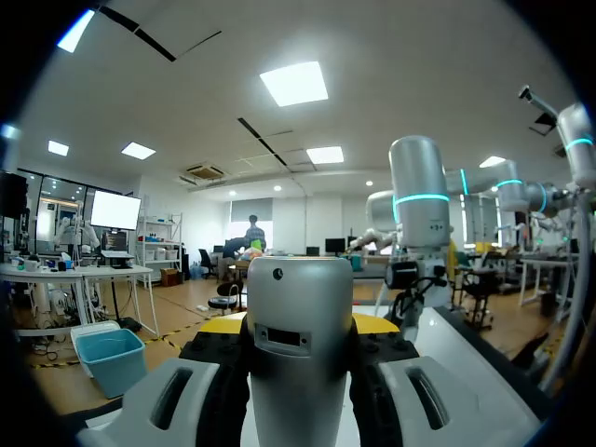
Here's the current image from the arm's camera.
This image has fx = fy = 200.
(1) Relative to the camera, is pixel (321, 122) nearer than pixel (146, 322)?
Solution: No.
(2) What is the range offset of pixel (288, 241) behind pixel (250, 257)? Answer in metres. A rough figure will do. Just the number.
Solution: 2.9
(3) Given pixel (289, 101) and pixel (152, 154), return the one farther from the camera.
Solution: pixel (152, 154)
